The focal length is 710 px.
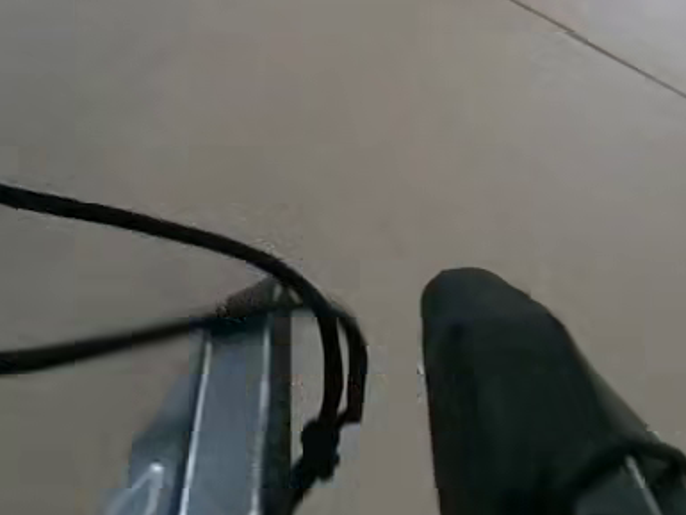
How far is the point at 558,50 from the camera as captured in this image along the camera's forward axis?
26.8 centimetres

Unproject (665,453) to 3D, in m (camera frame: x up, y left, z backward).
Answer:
(-0.018, -0.029, -0.067)

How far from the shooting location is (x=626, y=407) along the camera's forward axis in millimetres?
71

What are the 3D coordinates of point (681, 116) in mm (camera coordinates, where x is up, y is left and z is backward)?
(56, -134, -288)

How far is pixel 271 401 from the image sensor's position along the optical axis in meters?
0.07

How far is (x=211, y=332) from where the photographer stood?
75 mm

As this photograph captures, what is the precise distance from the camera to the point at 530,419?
0.07 m

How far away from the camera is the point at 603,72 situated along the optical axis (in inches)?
10.84

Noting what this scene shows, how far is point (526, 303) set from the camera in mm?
81

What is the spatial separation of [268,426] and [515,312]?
0.03 meters

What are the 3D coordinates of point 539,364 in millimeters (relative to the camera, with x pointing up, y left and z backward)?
(-10, -19, -70)

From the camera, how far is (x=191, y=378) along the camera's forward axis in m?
0.07

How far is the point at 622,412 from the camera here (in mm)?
69
